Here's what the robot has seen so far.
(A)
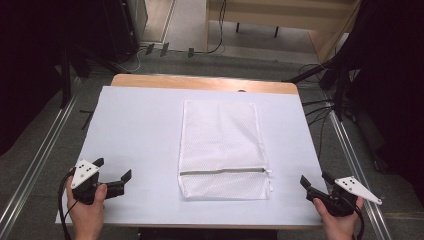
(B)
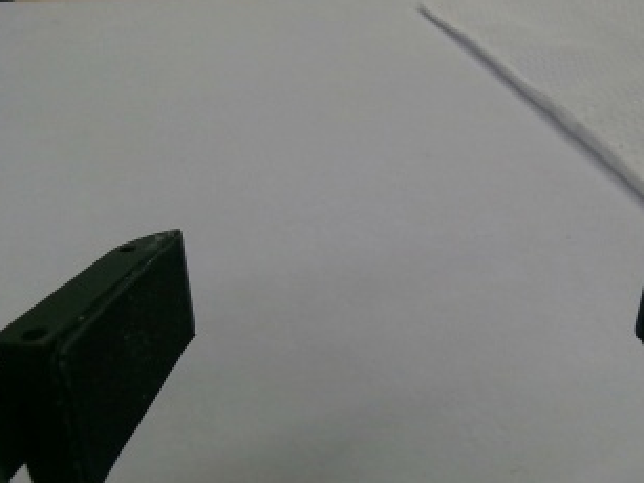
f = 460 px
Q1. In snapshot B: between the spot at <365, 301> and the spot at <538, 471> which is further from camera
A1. The spot at <365, 301>.

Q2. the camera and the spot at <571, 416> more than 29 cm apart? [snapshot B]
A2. No.

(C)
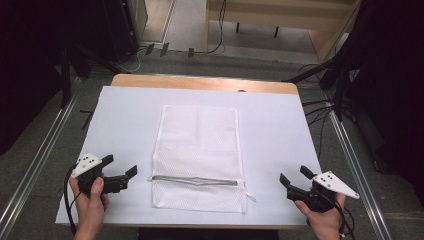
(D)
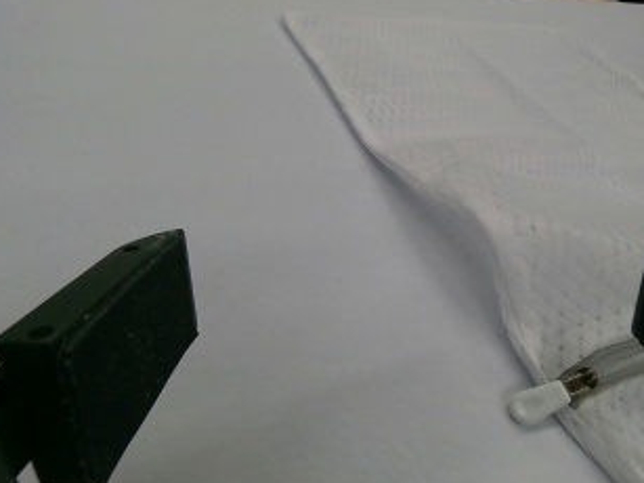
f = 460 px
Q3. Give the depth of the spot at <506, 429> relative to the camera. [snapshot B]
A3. ~14.8 cm.

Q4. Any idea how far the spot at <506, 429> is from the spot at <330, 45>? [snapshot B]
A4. ~29.6 cm.

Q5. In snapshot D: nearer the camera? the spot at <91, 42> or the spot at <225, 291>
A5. The spot at <225, 291>.

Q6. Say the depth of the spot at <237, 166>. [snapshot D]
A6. ~22.4 cm.

